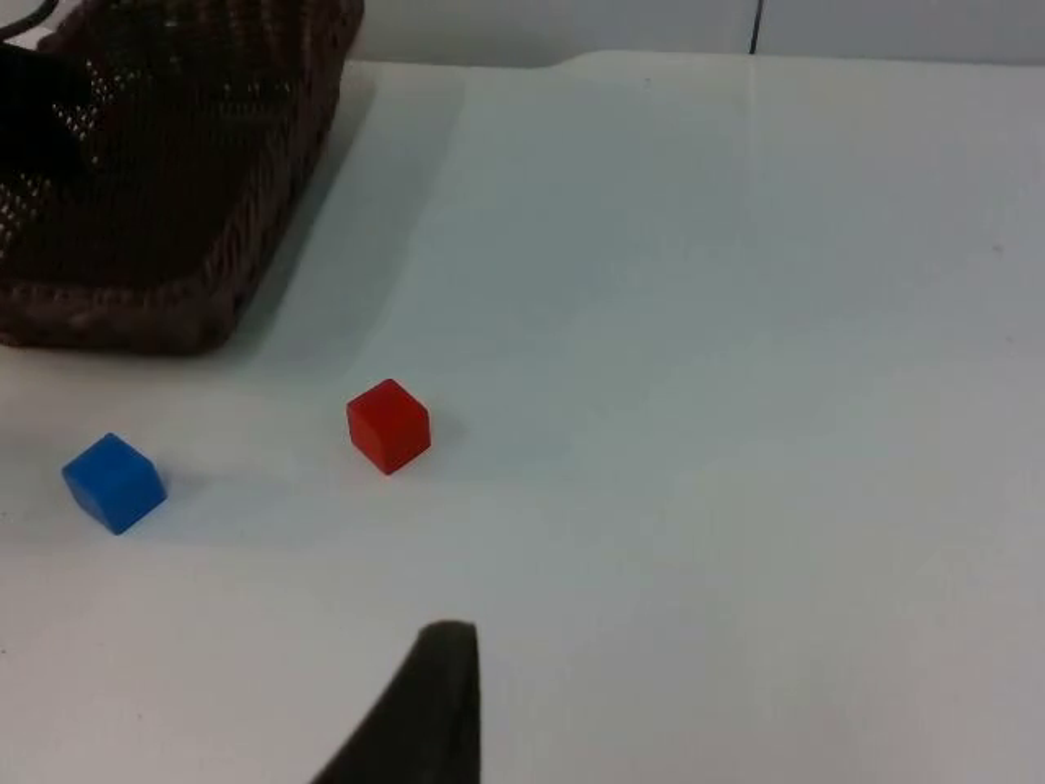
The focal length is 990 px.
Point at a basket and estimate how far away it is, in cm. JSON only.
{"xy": [164, 196], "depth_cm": 63.4}
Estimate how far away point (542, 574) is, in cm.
45.4
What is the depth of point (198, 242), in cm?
60.6
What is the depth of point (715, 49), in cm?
74.9
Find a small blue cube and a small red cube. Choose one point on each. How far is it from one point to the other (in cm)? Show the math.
Small blue cube: at (115, 481), depth ≈ 45.8 cm
Small red cube: at (387, 425), depth ≈ 47.6 cm
Offset across the image ≈ 12.4 cm
Depth offset = 47.6 - 45.8 = 1.8 cm
Total distance = √(offset across the image² + depth offset²) = √(12.4² + 1.8²) = 12.5 cm
